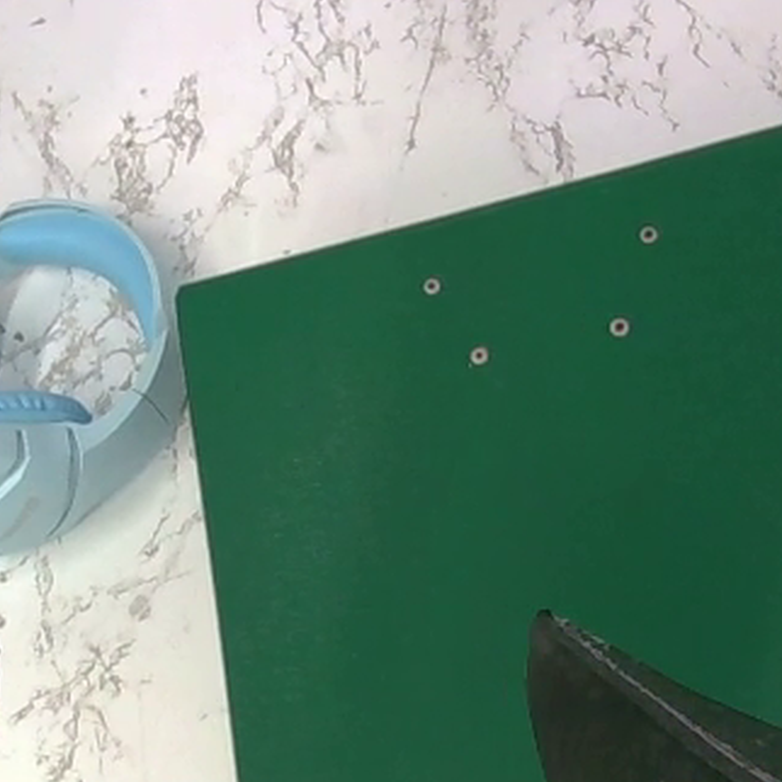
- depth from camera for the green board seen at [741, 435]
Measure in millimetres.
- The camera's distance to the green board seen at [741, 435] comes out to 339 millimetres.
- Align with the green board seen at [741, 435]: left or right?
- In this image, the green board seen at [741, 435] sits on the gripper's right.
